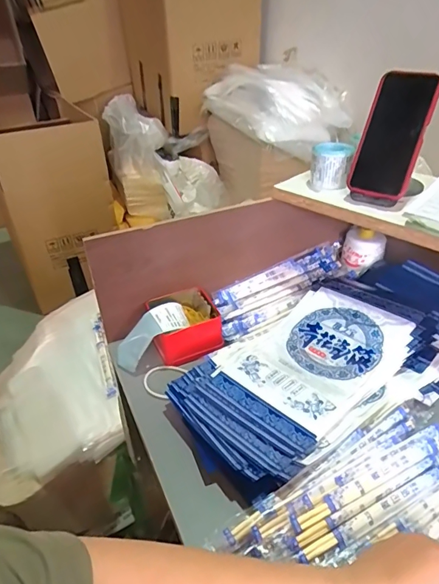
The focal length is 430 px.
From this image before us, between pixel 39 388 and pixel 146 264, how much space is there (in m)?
0.44

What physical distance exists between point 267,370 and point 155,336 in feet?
0.54

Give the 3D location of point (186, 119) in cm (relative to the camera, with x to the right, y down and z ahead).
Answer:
(-12.5, -65.4, 162.7)

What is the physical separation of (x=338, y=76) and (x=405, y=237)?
91.6 cm

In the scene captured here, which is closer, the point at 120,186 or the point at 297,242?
the point at 297,242

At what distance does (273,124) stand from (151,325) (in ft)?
2.80

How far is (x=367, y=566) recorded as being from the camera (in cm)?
33.6

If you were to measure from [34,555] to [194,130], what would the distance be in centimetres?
159.5

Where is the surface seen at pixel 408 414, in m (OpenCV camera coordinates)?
(0.220, 0.143, 0.496)

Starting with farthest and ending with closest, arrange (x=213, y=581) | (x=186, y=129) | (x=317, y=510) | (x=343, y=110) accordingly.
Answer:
(x=186, y=129) > (x=343, y=110) > (x=317, y=510) > (x=213, y=581)

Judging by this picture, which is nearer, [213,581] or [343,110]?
[213,581]

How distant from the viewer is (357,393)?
0.52 m

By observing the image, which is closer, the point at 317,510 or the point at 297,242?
the point at 317,510

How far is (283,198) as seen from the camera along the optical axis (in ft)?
2.18

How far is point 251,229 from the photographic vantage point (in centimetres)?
70.2

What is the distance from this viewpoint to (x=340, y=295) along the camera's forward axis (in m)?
0.64

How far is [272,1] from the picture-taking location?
1474 millimetres

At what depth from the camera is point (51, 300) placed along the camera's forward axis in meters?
1.84

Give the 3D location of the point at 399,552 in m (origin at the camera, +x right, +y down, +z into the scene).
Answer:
(0.144, 0.208, 0.340)

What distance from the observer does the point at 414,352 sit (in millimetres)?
557

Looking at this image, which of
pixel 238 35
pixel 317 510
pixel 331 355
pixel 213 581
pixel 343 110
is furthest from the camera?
pixel 238 35

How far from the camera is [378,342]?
1.876 feet

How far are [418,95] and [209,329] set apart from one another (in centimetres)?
41.7
